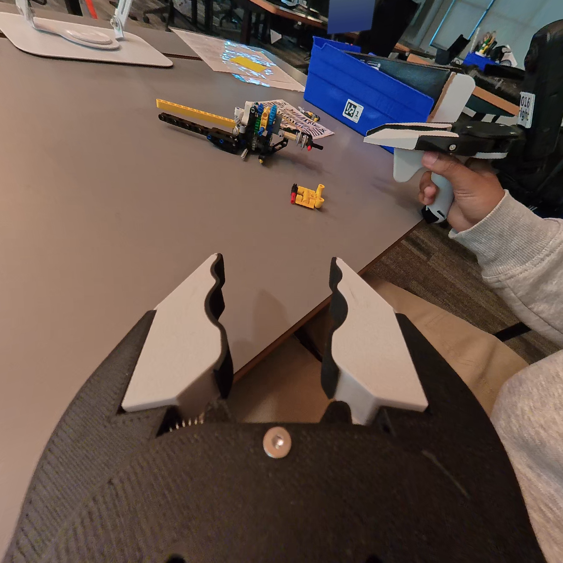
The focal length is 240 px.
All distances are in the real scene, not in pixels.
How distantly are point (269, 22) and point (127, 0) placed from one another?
2.17m

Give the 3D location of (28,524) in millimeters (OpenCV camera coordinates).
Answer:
(-45, 44, 42)

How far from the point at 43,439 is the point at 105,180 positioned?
8.42 inches

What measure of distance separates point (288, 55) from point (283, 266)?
5.36m

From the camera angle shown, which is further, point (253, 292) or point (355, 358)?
point (253, 292)

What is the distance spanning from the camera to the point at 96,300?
0.16 meters

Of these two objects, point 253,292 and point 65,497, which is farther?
point 253,292

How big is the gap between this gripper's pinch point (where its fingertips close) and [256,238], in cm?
9.2

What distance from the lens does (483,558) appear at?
0.04 metres

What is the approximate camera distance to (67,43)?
0.38 m

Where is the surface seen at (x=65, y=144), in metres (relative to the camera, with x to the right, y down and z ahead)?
(-0.221, -0.140, 0.241)

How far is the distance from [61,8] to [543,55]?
4.32 meters

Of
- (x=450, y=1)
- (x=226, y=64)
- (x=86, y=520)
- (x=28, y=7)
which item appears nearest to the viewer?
(x=86, y=520)

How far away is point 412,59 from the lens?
1.33m

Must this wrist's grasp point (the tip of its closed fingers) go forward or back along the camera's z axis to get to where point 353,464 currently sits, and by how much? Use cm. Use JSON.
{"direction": "back", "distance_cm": 10.6}

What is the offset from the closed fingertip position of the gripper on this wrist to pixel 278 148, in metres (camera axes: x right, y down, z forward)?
(-0.005, -0.179, 0.191)

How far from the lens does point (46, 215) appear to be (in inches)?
7.34

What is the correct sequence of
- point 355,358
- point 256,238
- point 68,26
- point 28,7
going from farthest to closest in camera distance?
point 68,26, point 28,7, point 256,238, point 355,358

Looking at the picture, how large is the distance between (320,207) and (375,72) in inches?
13.59

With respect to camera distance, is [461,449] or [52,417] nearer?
[461,449]

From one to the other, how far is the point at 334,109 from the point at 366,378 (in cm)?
61.9

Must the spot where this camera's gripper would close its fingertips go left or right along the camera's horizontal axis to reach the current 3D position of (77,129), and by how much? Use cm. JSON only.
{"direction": "left", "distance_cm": 22.6}

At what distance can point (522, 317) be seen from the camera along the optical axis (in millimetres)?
322

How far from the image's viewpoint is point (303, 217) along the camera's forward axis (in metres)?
0.28

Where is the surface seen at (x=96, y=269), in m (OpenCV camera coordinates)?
(-0.135, -0.009, 0.172)

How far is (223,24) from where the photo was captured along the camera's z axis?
397.0 centimetres

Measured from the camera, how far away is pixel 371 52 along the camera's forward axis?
1.97m
